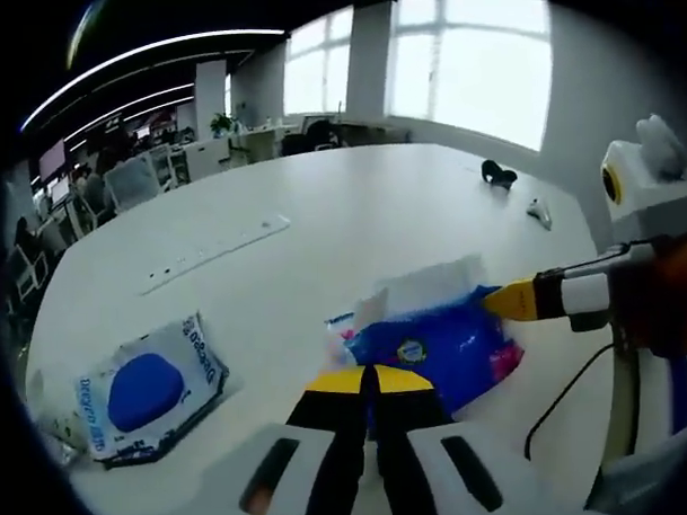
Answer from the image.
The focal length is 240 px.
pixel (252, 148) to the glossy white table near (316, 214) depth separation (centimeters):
264.1
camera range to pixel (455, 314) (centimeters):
14.5
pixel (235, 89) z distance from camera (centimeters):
462.0
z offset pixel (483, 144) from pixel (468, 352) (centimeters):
163.2
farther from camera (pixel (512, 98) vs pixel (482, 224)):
pixel (512, 98)
